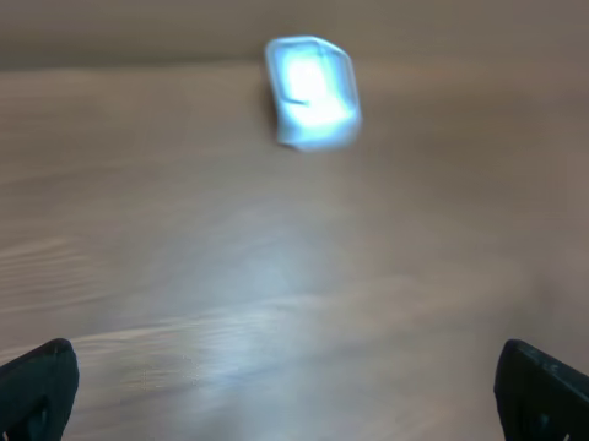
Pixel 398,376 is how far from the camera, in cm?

The depth is 48.9 cm.

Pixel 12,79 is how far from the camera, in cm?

The depth is 52.1 cm.

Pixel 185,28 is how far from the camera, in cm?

The depth is 55.8 cm.

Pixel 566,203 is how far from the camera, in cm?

The depth is 65.2 cm.

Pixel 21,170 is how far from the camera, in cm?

The depth is 47.9 cm.

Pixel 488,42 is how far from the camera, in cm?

The depth is 73.1 cm.

